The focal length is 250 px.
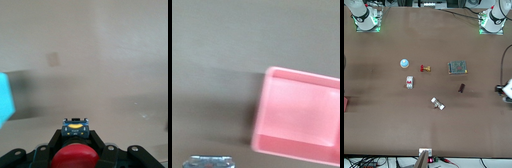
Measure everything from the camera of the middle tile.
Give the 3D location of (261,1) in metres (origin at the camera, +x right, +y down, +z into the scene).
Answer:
(0.006, -0.119, 0.377)

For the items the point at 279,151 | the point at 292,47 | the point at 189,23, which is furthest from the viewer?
the point at 292,47

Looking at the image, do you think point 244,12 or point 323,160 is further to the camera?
point 244,12

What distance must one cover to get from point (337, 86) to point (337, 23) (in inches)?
3.71

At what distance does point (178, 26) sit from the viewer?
0.360 metres

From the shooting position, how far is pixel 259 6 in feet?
1.235

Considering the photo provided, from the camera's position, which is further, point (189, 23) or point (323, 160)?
point (189, 23)

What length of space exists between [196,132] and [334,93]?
8.63 inches

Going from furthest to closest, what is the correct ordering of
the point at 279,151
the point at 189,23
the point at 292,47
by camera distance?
1. the point at 292,47
2. the point at 189,23
3. the point at 279,151

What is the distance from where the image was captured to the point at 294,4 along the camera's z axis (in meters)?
0.384

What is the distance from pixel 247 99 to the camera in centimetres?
37.8

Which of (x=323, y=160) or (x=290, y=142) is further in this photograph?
(x=290, y=142)

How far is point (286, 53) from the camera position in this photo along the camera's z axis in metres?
0.384

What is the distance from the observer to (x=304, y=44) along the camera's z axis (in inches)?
15.27

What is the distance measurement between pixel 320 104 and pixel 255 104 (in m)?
0.100

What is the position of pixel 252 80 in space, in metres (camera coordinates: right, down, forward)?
(-0.006, -0.005, 0.378)

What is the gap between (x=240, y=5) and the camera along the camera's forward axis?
1.222 feet

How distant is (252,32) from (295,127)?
0.523ft

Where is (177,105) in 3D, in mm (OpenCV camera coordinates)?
(-119, 32, 362)

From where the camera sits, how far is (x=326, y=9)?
39.1 centimetres

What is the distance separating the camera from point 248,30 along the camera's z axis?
1.231 ft

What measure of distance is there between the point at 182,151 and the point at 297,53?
232mm

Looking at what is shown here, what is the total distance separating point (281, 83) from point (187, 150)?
178 mm
